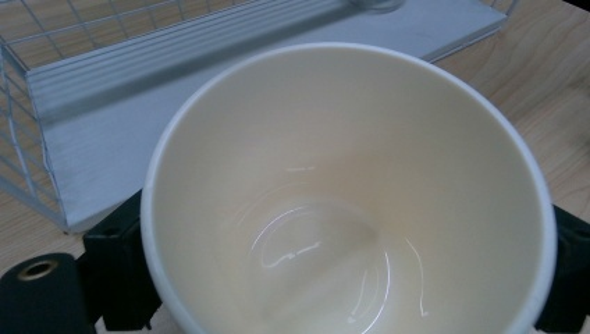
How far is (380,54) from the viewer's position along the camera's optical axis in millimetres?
88

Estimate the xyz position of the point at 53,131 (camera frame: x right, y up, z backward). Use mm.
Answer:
(-159, 23, -196)

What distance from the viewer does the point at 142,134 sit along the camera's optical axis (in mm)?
197

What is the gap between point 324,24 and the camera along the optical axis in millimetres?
271

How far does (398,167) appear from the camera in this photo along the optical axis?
0.340 ft

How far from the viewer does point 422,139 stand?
0.09 metres

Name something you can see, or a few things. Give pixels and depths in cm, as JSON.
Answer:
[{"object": "empty cup", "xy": [334, 209], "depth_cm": 13.2}]

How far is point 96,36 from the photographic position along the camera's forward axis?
277 millimetres

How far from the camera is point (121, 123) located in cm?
20.1

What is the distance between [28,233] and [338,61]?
0.651ft

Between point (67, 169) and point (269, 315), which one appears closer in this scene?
point (269, 315)

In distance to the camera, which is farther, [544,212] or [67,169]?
[67,169]

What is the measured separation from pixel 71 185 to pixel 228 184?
0.13m

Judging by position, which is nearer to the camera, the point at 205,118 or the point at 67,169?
the point at 205,118

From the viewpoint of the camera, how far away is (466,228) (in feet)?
0.27

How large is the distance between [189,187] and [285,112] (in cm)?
3.8

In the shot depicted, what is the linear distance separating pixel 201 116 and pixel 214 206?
0.03m

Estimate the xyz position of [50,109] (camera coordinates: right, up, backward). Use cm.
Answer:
(-16.9, 4.0, -20.7)
